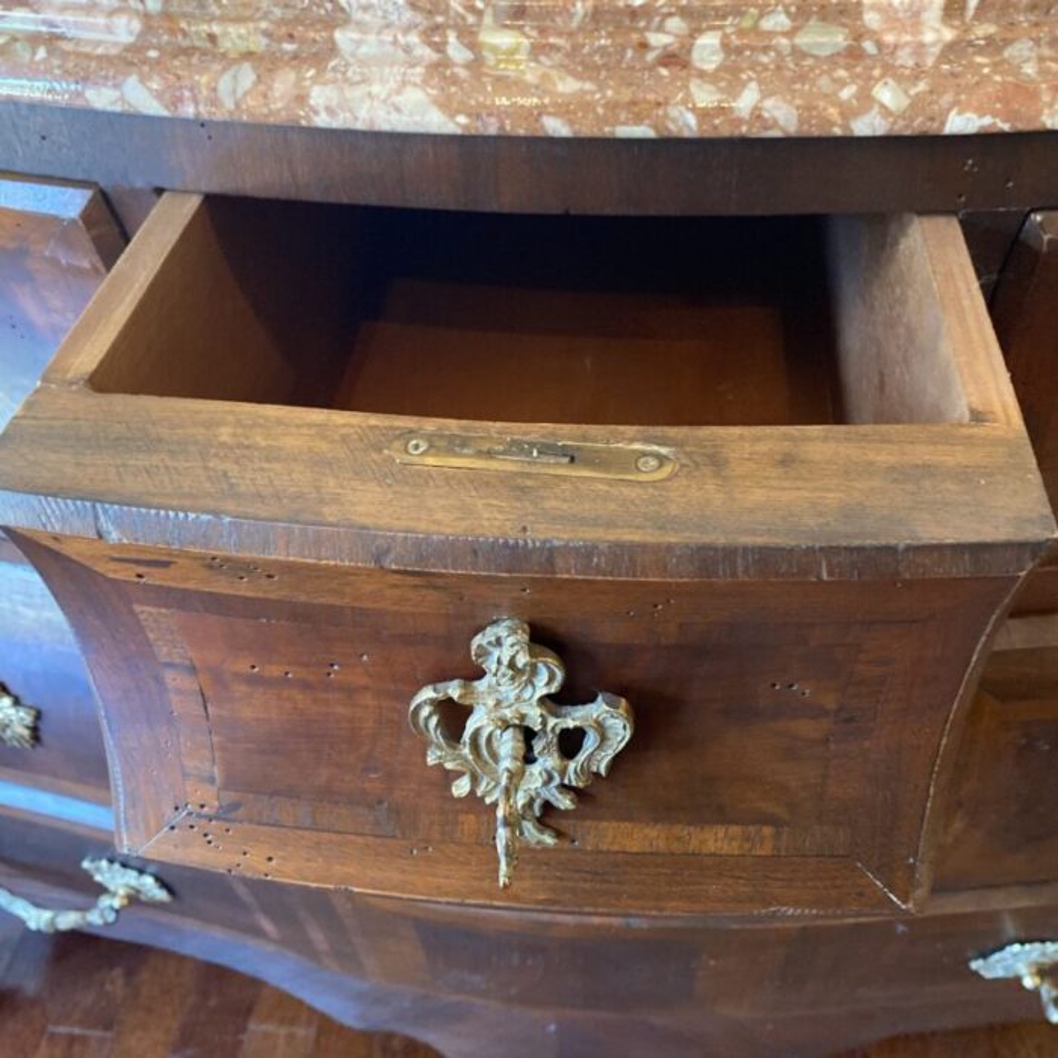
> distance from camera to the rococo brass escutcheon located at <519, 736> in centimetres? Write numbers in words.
fifty centimetres
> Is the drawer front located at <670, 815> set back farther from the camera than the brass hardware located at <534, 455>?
yes
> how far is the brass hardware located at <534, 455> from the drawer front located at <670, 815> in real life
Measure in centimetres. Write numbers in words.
fifteen centimetres
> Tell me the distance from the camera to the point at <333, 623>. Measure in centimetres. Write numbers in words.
forty-eight centimetres
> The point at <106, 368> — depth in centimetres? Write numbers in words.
forty-nine centimetres
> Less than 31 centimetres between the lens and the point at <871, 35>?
no
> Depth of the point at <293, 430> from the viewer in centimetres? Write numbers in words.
forty-seven centimetres
